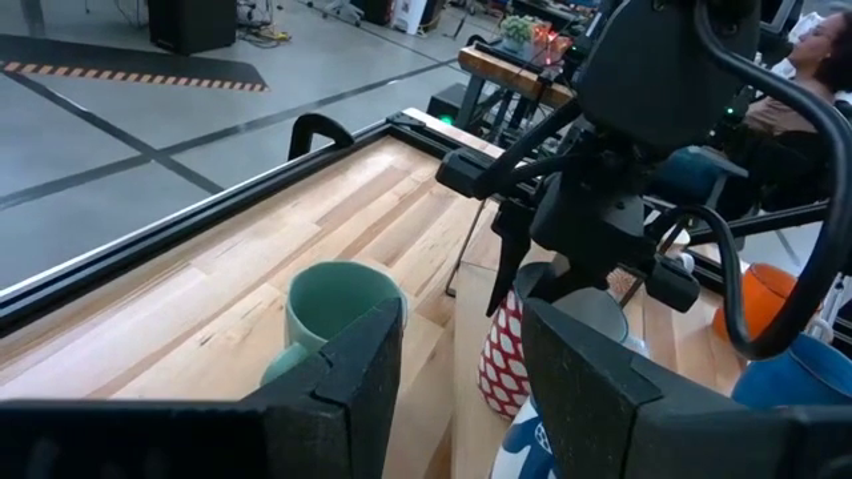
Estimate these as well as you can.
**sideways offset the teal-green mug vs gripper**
3.3 inches to the left

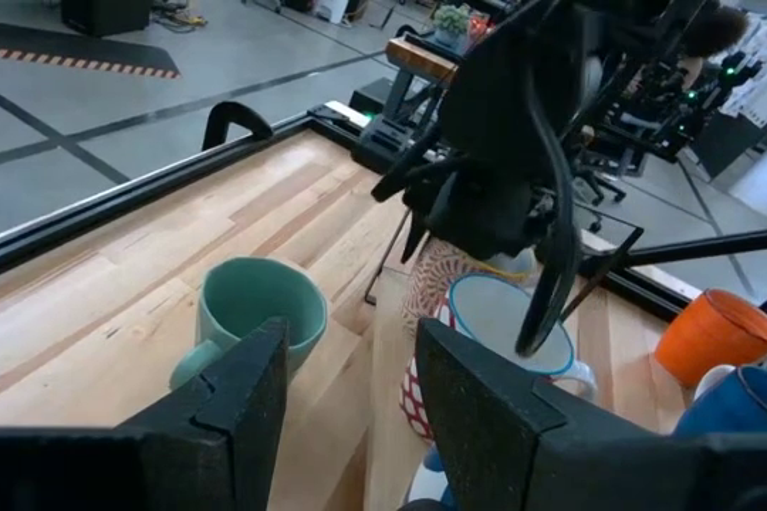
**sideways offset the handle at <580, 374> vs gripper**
6.1 inches to the right

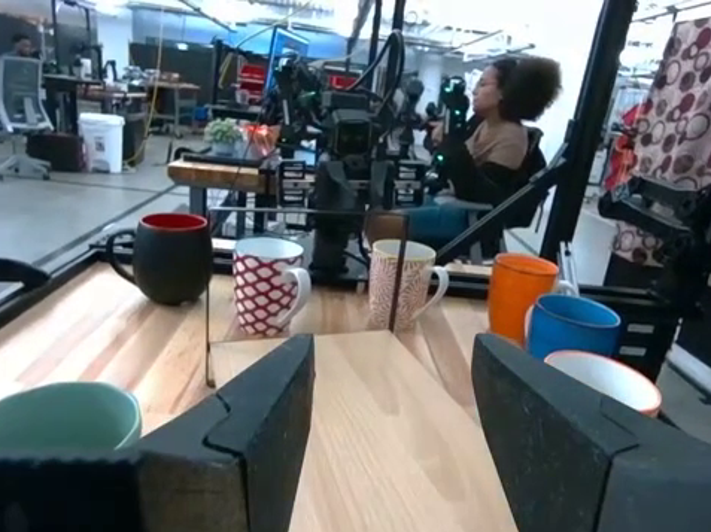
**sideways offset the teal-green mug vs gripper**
7.7 inches to the left

